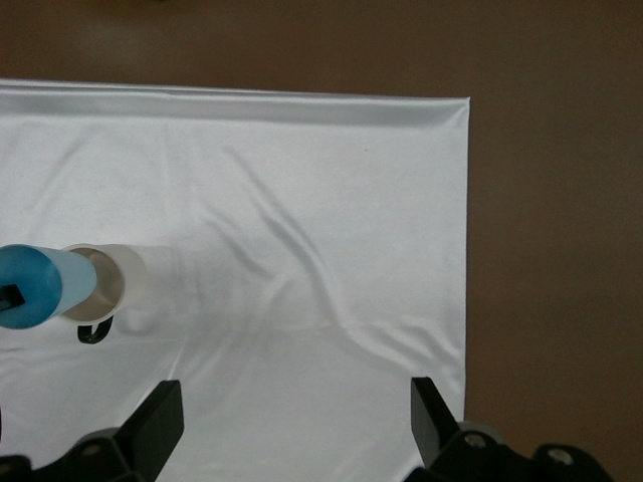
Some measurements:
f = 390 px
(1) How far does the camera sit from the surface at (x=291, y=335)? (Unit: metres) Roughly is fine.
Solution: 0.55m.
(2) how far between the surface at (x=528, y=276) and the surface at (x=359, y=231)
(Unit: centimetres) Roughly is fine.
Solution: 26cm.
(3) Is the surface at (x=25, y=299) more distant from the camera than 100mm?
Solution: Yes.
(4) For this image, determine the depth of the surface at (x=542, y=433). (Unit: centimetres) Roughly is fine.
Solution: 58cm.
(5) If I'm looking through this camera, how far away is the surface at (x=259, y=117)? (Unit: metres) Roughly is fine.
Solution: 0.54m.
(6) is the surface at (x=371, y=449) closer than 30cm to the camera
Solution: No.
